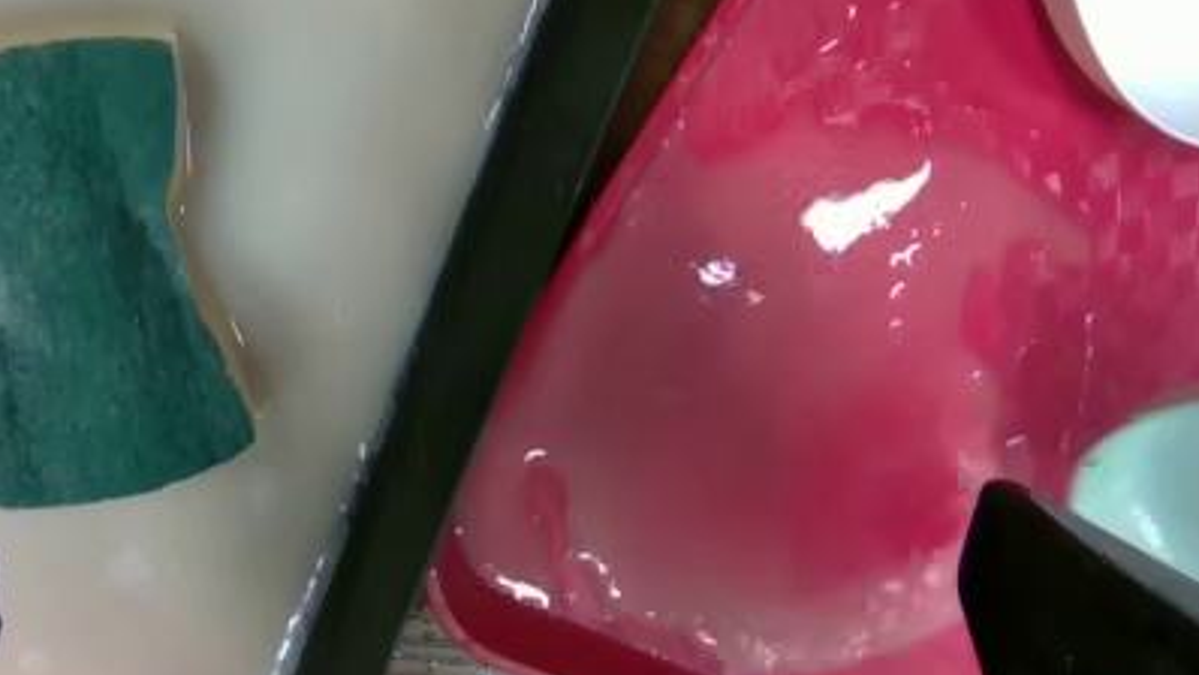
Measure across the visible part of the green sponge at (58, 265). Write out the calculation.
Actual size ≈ 8.8 cm
Edge pixels: (14, 50), (107, 498)
Apparent size = √((107 − 14)² + (498 − 50)²) = 458 px
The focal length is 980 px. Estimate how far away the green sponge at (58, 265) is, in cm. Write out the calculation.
Distance = focal length × actual size ÷ apparent size = 980 × 8.8 ÷ 458 = 18.8 cm
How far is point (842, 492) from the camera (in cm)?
28.9
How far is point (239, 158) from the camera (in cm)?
21.2
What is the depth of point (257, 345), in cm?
22.1
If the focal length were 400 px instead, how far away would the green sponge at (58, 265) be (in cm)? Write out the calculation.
Distance = focal length × actual size ÷ apparent size = 400 × 8.8 ÷ 458 = 7.7 cm
